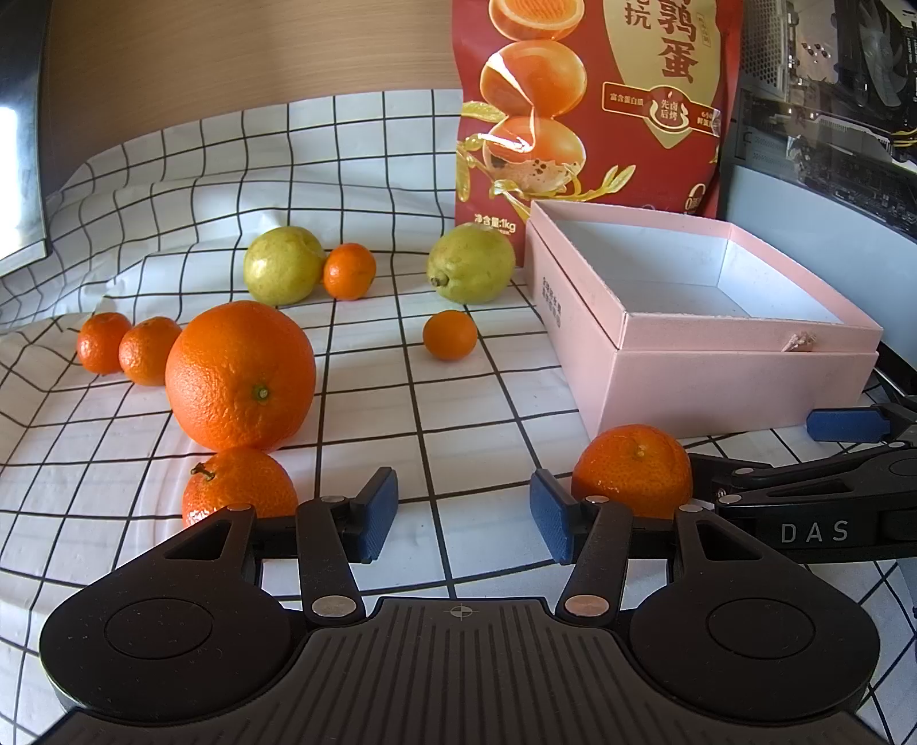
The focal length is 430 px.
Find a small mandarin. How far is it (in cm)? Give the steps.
Location: (348, 271)
Endpoints: (338, 300), (359, 245)
Span in the image = sqrt((359 - 338)**2 + (300 - 245)**2) = 59 px
True span ~ 4.3 cm
Depth = focal length * true span / span in the image = 430 * 4.3 / 59 = 31.3 cm
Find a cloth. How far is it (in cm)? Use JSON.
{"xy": [172, 189], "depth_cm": 30.0}
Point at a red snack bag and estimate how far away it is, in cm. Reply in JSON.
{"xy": [591, 115], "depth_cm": 28.0}
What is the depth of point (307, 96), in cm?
32.7
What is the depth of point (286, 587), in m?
0.128
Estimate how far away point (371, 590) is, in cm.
13.2
